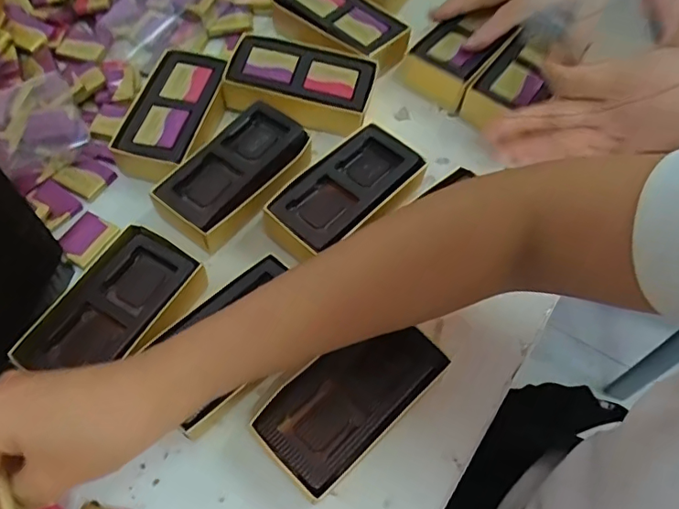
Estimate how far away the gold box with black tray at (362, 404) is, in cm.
32.0
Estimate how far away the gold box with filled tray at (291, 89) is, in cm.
43.6
